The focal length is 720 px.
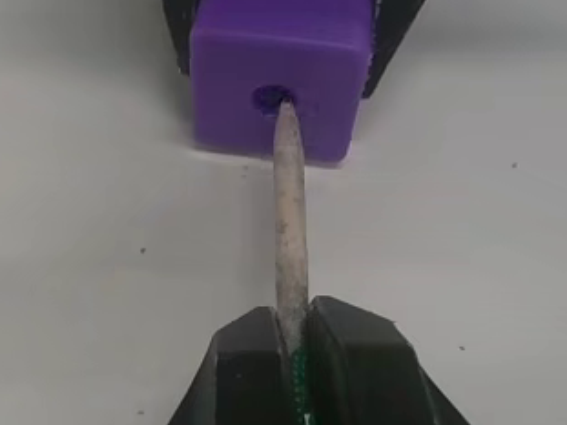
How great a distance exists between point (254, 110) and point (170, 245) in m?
0.027

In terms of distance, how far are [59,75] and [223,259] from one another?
0.051 m

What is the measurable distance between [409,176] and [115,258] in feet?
0.183

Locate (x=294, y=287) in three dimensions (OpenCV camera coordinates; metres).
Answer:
(0.001, 0.011, 0.103)

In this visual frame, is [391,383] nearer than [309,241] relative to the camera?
Yes

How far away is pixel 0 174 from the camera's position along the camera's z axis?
0.129m

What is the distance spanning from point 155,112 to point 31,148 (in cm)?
2.4

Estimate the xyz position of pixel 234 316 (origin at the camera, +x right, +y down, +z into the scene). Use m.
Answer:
(-0.008, 0.017, 0.119)

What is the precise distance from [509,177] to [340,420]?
0.262 feet

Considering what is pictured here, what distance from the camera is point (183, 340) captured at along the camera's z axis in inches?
4.58

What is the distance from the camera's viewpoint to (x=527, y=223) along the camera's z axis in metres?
0.133

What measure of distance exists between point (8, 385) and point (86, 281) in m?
0.021

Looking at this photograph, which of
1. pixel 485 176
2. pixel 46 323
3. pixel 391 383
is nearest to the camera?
pixel 391 383

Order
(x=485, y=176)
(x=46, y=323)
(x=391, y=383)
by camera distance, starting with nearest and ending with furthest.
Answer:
(x=391, y=383) < (x=46, y=323) < (x=485, y=176)

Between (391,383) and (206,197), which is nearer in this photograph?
(391,383)

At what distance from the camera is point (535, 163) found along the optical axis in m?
0.139

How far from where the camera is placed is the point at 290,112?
12.3 centimetres

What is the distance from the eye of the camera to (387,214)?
131 millimetres

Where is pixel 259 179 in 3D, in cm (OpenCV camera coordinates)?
(-0.5, -0.6, 13.3)

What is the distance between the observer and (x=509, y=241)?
13.0 cm

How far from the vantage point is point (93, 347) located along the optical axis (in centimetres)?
11.4

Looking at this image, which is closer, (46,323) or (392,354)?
(392,354)

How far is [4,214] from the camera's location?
125mm
